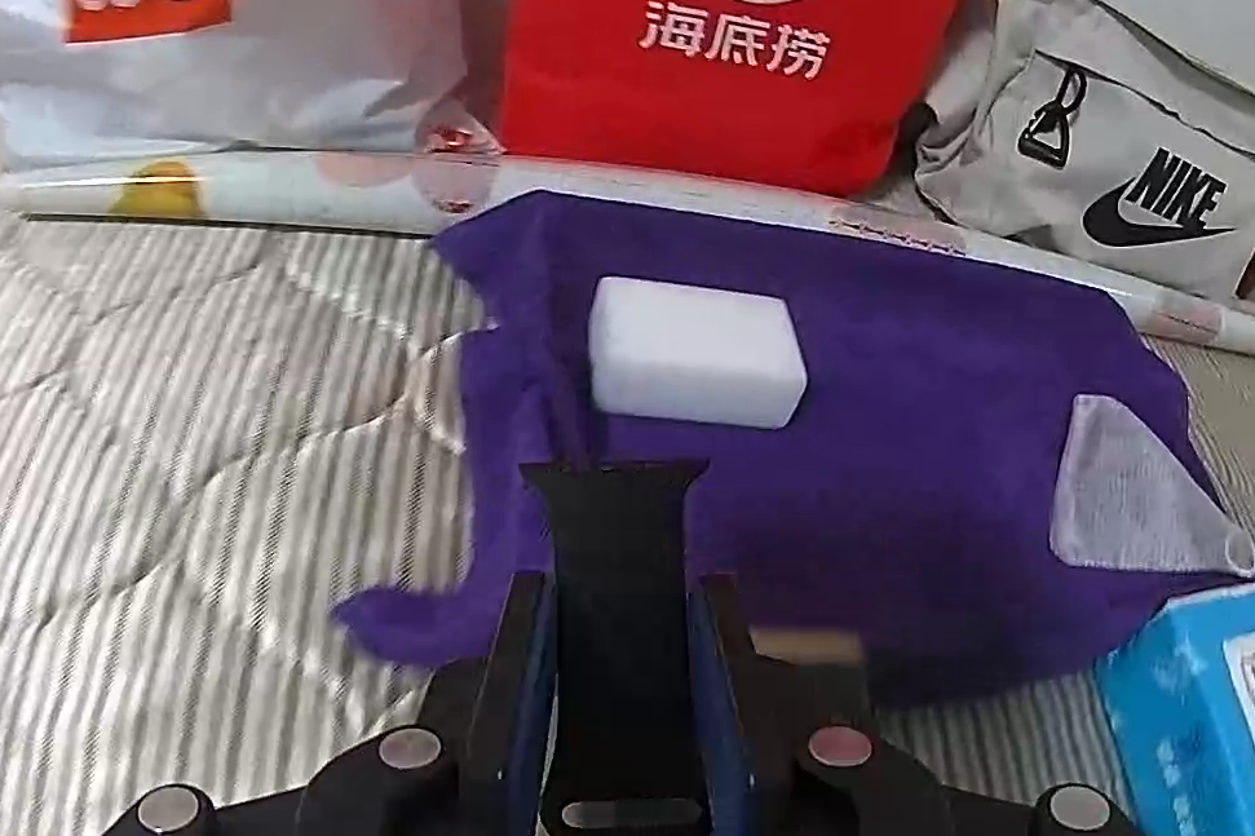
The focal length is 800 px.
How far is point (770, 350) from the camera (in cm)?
30.9
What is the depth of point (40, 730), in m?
0.185
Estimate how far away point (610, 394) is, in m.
0.301
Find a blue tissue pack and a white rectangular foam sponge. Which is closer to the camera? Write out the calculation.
Blue tissue pack: at (1231, 760), depth ~ 19.5 cm
White rectangular foam sponge: at (671, 352), depth ~ 29.5 cm
Compare the depths: 19.5 < 29.5
Closer: blue tissue pack
